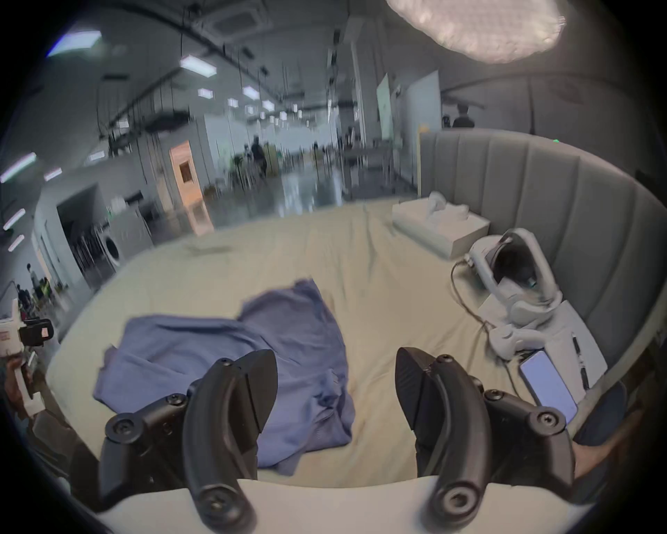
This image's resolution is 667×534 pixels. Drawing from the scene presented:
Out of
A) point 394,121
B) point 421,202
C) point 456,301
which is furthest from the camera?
point 394,121

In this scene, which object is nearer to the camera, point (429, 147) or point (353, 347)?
point (353, 347)

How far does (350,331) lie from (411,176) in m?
3.662

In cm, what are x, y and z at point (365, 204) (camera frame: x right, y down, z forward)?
(14.5, -28.7, 86.9)

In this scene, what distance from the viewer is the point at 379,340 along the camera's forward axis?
0.297 metres

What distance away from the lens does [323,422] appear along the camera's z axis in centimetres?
19.6

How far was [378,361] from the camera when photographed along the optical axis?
0.874 ft

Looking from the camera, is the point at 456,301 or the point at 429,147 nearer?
the point at 456,301

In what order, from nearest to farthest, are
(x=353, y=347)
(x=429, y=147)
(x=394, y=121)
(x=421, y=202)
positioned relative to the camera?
(x=353, y=347) → (x=421, y=202) → (x=429, y=147) → (x=394, y=121)

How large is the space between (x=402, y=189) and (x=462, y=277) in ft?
10.312

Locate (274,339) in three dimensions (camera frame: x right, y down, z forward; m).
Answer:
(-0.098, 0.121, 0.310)

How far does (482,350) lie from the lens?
238 millimetres

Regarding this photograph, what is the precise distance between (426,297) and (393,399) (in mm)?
210

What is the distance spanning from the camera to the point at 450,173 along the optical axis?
653 millimetres

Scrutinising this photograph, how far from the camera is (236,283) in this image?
473 mm

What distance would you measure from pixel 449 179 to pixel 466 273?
0.492 m

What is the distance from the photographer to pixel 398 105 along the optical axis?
9.419ft

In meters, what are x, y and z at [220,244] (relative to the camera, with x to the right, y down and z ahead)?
(-0.450, -0.090, 0.707)

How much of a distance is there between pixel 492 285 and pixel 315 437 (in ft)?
1.268

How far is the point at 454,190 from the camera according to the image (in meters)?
0.651

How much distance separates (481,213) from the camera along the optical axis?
1.738ft

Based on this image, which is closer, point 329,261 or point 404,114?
point 329,261

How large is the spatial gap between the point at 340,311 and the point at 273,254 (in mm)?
312
